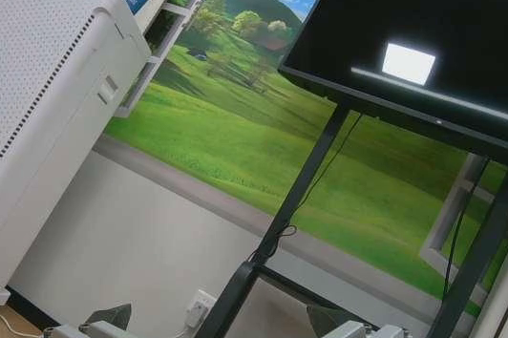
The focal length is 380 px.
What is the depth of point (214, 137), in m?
1.40
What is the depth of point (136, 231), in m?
1.39
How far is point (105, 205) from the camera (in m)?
1.44
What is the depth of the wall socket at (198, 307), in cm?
122.8
